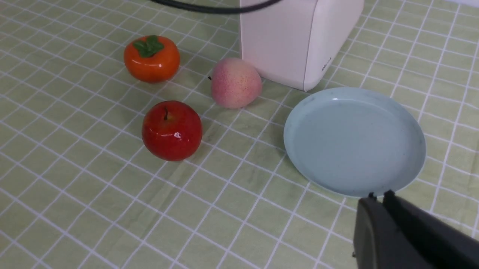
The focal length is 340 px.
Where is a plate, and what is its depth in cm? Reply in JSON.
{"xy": [354, 140], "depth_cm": 48.1}
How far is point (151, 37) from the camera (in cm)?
56.3
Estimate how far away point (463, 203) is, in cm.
41.7
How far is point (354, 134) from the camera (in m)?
0.49
